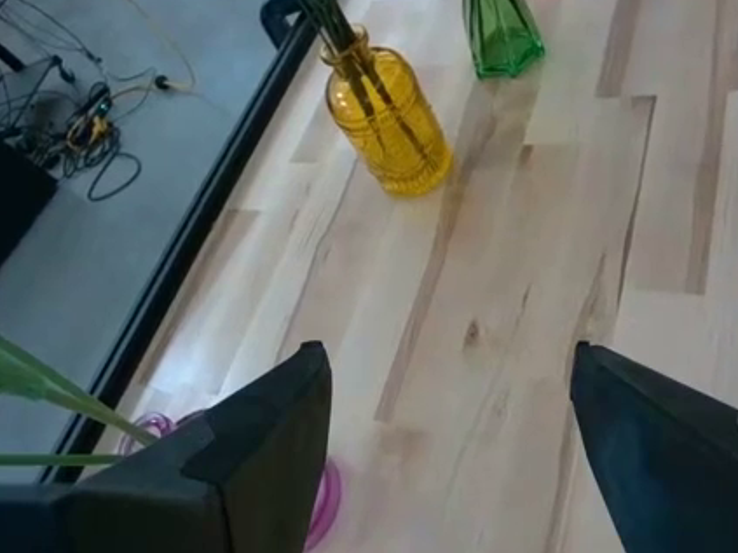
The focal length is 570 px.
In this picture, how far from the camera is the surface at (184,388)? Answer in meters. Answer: Along the camera's viewing axis, the surface at (184,388) is 0.443 meters out.
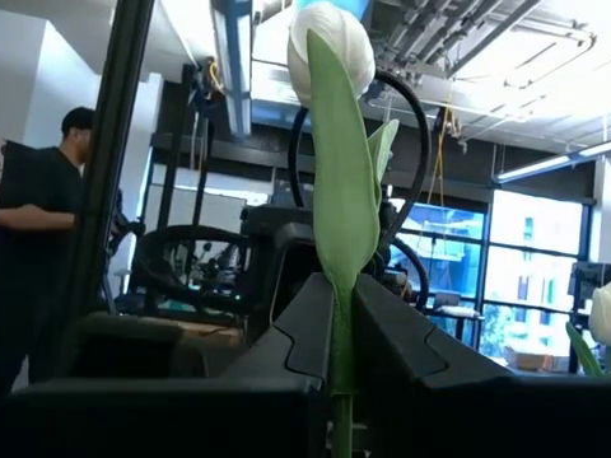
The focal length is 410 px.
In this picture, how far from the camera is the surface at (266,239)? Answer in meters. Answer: Along the camera's viewing axis, the surface at (266,239) is 0.250 meters out.
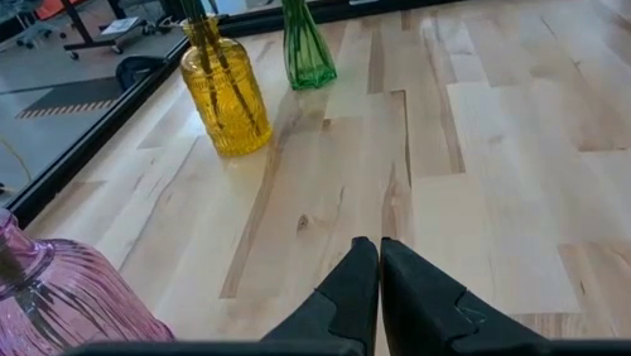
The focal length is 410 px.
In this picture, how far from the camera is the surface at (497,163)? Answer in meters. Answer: Along the camera's viewing axis, the surface at (497,163) is 0.319 meters out.
